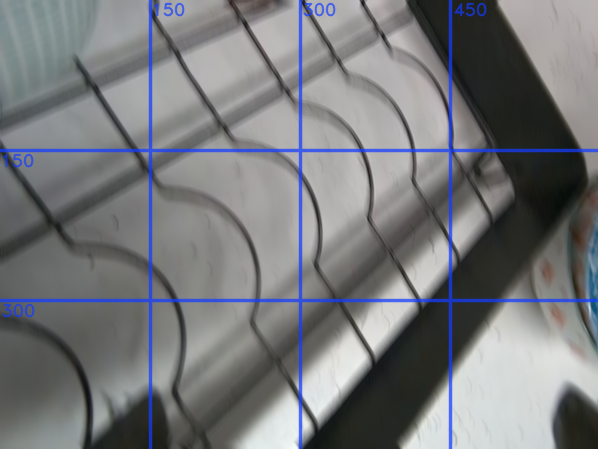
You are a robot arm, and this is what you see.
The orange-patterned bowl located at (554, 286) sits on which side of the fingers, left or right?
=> Right.
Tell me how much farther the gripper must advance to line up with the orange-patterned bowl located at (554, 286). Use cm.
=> About 11.3 centimeters.
